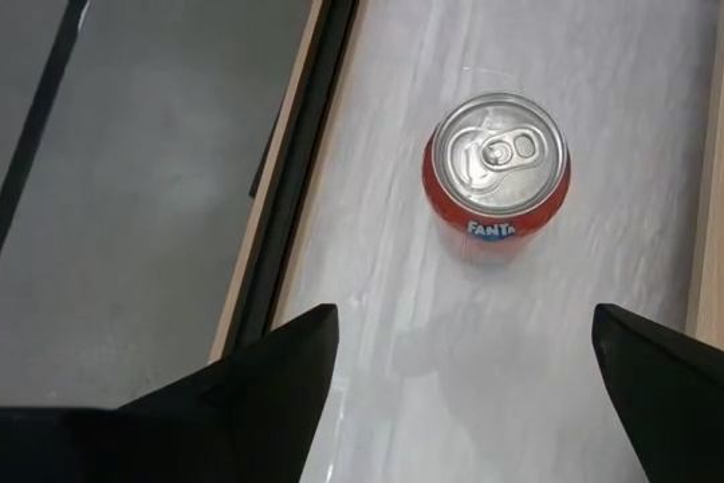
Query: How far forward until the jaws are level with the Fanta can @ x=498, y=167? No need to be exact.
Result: 8 cm.
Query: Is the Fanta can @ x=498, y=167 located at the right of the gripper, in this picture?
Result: Yes.
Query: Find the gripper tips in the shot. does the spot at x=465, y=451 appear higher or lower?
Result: Lower.
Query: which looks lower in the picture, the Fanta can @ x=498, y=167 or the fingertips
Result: The fingertips.
